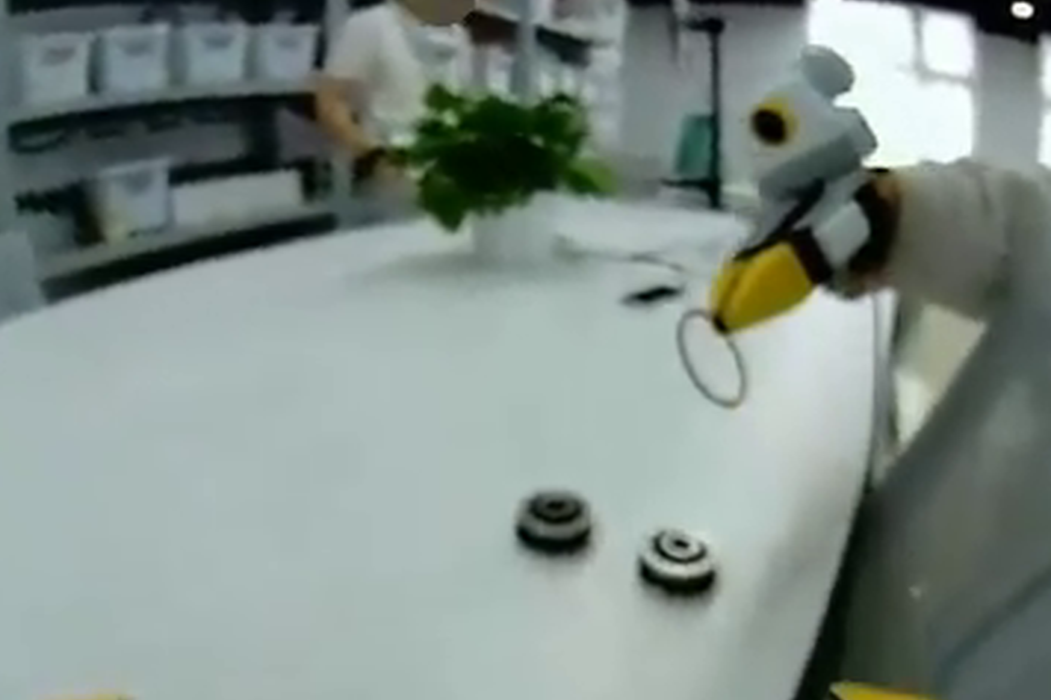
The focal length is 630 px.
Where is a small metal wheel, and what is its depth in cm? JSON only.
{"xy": [553, 518], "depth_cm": 33.0}
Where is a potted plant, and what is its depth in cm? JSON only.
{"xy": [488, 155], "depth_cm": 89.7}
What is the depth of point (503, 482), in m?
0.40
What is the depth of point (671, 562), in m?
0.29
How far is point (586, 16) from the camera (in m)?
3.83
